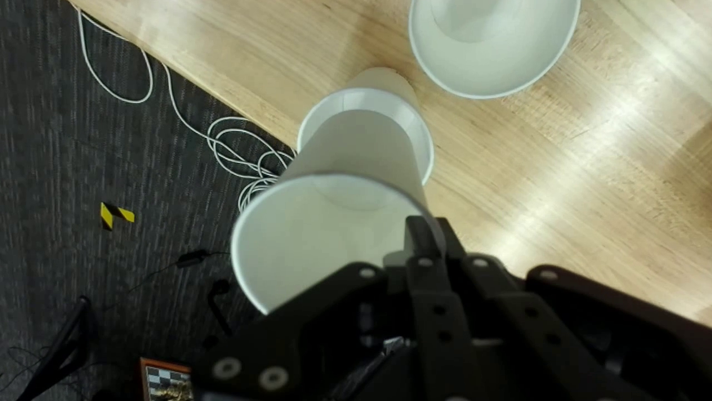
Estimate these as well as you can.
* **the spot at pixel 17,118 distance to camera:** 1.56 meters
* **the spot at pixel 227,111 minus the spot at pixel 400,375 depth:** 1.30 meters
* **the spot at pixel 158,175 distance from lens:** 1.58 meters
* **direct distance the spot at pixel 400,375–the spot at pixel 607,26:** 0.27 meters
